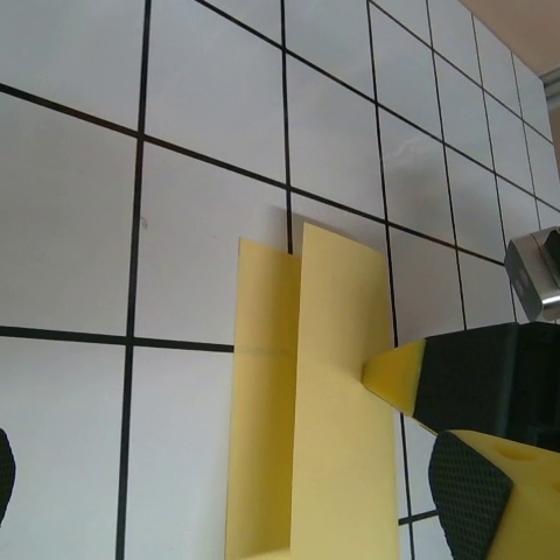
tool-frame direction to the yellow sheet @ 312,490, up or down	down
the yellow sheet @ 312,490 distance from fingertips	15.5 centimeters
